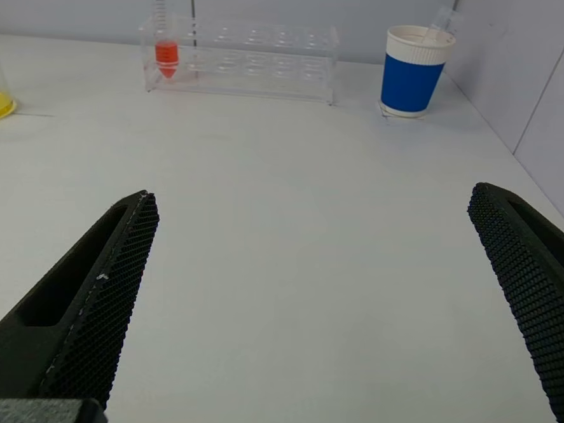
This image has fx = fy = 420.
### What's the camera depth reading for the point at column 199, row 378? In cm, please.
~22.5cm

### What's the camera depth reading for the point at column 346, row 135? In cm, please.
~46.4cm

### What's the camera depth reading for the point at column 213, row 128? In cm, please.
~45.5cm

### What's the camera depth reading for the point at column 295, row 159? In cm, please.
~41.6cm

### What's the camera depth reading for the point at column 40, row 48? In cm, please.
~61.6cm

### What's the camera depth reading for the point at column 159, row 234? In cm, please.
~31.5cm

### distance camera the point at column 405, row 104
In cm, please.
~50.0cm

